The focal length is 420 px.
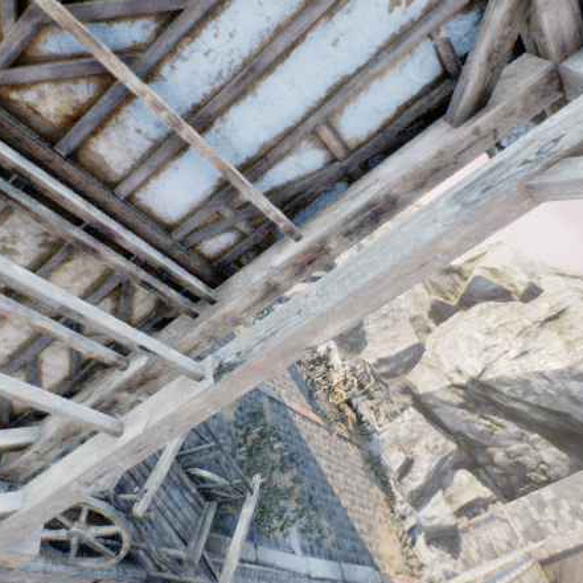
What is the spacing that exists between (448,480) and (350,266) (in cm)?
3318

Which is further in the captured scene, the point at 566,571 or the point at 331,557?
the point at 566,571

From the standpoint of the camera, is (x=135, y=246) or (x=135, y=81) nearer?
(x=135, y=81)

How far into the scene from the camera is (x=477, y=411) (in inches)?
1251

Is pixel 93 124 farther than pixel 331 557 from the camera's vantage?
No

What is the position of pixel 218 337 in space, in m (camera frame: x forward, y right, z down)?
(3.49, -0.61, 0.36)

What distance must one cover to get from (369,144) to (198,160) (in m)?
1.21

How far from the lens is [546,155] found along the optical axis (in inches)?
88.2

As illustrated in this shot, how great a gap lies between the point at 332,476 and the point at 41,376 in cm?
1006

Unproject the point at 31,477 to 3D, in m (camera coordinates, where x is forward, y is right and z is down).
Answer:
(4.38, -2.70, 1.90)

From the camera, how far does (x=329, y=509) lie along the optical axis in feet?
36.8

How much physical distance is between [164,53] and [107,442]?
9.21 ft

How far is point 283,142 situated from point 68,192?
4.66 ft

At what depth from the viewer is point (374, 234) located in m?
58.3

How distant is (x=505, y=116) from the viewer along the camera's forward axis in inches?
105

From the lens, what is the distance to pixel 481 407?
104 feet

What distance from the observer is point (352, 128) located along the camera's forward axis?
2887 mm

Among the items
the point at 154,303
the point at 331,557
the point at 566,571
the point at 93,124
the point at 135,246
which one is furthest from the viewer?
the point at 566,571

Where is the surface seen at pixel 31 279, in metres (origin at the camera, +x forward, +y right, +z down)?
(2.14, -1.38, -0.07)

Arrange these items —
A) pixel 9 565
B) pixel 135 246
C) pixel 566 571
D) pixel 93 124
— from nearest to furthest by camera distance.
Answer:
1. pixel 93 124
2. pixel 135 246
3. pixel 9 565
4. pixel 566 571

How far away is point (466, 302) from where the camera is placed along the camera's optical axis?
1499 inches

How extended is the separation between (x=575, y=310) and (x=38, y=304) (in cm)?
3795

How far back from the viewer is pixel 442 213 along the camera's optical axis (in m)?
2.46
